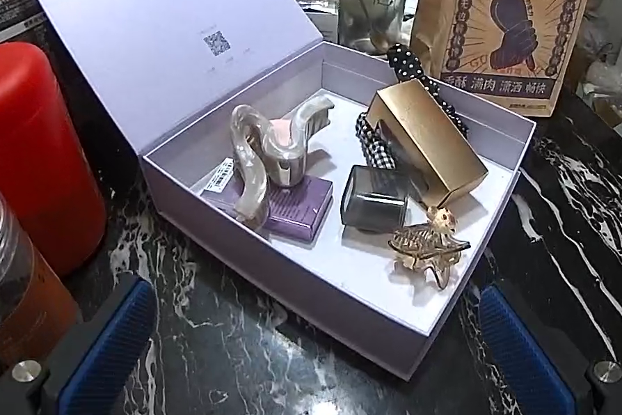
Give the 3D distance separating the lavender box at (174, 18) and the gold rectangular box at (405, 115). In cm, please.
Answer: Best guess: 20.3 cm.
